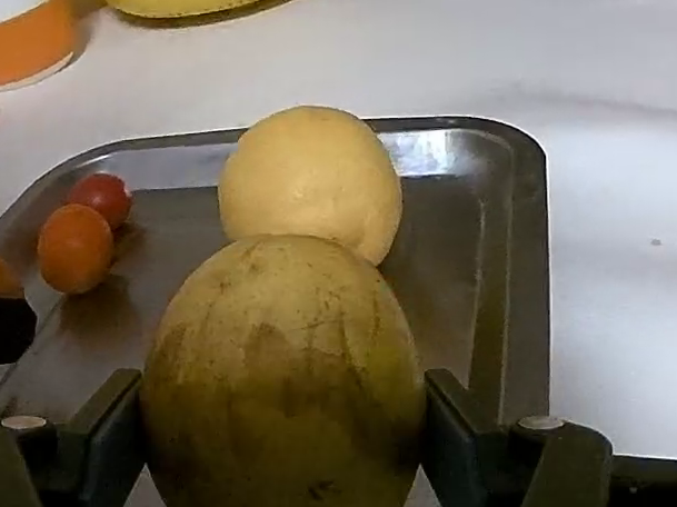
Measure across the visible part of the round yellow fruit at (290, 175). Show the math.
Actual size ≈ 5.3 cm
Edges: (226, 164), (401, 195)
Apparent size = √((401 − 226)² + (195 − 164)²) = 178 px
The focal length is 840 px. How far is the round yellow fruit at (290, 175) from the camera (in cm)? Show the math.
Depth = focal length × actual size / apparent size = 840 × 5.3 / 178 = 25.0 cm
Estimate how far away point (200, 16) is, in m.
0.537
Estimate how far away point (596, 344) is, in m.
0.215
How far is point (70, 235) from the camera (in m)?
0.273
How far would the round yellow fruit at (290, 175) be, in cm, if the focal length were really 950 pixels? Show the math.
Depth = focal length × actual size / apparent size = 950 × 5.3 / 178 = 28.3 cm
